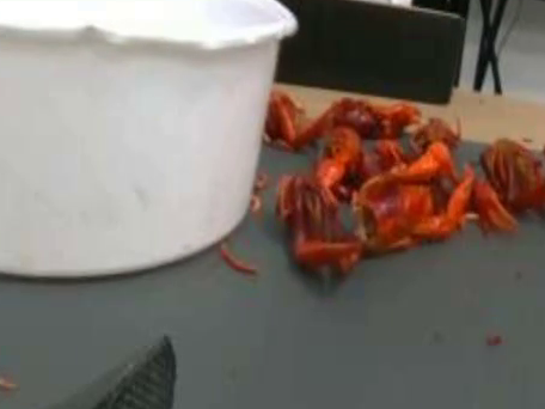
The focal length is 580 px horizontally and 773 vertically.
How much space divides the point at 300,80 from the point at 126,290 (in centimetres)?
42.6

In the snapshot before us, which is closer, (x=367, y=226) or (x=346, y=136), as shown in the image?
(x=367, y=226)

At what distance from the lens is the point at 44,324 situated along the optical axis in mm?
256

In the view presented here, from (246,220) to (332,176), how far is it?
0.219ft

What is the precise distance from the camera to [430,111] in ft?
2.143

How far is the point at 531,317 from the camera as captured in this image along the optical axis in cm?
28.5

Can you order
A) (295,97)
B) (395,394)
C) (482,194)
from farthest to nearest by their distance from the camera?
(295,97), (482,194), (395,394)

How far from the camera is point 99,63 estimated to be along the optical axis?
0.809ft

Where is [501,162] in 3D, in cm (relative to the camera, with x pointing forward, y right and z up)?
(42.4, 17.1, 2.5)

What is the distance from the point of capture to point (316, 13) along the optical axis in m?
0.654

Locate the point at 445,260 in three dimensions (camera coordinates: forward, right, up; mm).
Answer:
(333, 101, -24)

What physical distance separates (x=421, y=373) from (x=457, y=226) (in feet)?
0.471

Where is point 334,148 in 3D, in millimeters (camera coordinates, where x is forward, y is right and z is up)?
(399, 42, 28)

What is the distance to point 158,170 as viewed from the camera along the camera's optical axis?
0.907 feet

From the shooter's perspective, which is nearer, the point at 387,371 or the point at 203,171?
the point at 387,371

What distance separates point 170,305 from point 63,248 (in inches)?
2.00

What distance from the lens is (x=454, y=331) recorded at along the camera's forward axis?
0.886 ft

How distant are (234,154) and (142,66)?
68mm

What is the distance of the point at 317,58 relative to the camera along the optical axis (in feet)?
2.192

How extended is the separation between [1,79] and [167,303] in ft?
0.308

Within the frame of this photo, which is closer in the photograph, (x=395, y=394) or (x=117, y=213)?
(x=395, y=394)

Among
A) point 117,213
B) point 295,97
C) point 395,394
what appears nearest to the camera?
point 395,394

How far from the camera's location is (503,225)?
1.216 feet
